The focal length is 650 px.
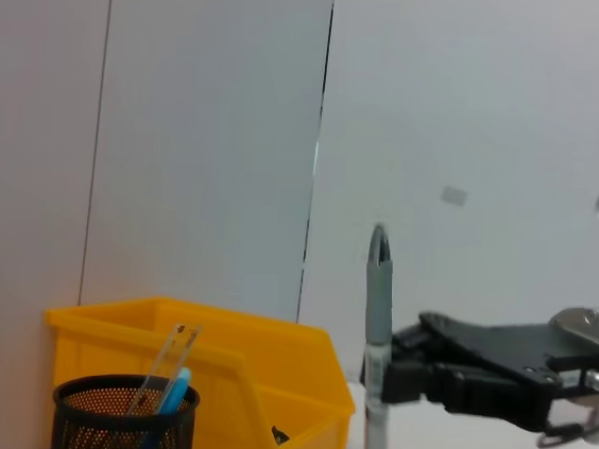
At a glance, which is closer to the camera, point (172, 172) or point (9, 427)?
point (9, 427)

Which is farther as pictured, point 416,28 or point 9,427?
point 416,28

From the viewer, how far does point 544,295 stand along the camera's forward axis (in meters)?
0.78

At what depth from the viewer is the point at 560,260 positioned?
30.63 inches

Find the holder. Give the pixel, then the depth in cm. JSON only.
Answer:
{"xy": [115, 436], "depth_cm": 34.2}

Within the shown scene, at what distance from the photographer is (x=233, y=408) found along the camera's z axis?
0.44m

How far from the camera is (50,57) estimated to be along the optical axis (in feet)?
1.63

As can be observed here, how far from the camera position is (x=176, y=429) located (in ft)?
1.18

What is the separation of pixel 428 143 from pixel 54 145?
0.49 metres

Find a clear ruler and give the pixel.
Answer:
[167, 356]

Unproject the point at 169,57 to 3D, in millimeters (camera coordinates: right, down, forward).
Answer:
(-123, -158, 616)

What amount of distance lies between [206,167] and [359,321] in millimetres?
326

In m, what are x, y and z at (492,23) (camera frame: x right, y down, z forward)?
(0.242, -0.252, 0.816)

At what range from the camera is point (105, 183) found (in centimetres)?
56.2

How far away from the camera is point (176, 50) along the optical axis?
24.65 inches

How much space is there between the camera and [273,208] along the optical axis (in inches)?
32.48

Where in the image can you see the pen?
(377, 317)

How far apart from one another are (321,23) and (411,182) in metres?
0.25

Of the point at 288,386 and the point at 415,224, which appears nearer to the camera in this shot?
the point at 288,386

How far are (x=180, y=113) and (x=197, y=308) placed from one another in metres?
0.19
